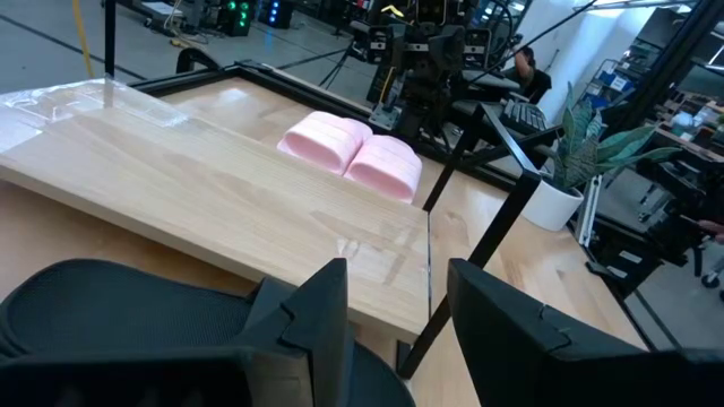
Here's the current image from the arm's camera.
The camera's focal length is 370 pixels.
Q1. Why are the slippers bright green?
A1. They aren't green; they're pink.

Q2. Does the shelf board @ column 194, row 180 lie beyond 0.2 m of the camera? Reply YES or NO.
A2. YES

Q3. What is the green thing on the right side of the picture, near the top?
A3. It is a leafy potted plant.

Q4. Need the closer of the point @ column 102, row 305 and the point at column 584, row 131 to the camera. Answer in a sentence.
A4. That's the point @ column 102, row 305.

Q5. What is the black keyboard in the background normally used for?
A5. It is used for typing and entering commands into a computer.

